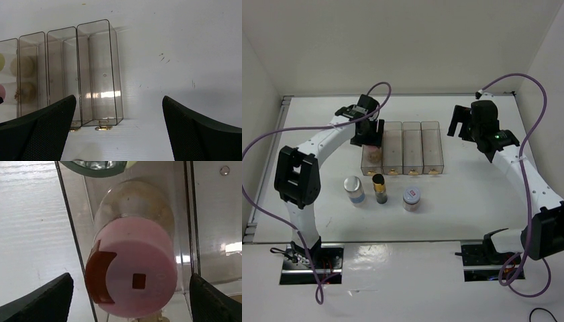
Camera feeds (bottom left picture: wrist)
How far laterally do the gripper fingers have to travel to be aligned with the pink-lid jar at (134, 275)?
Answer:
Right: 0.003 m
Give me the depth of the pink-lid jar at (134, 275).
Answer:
0.129 m
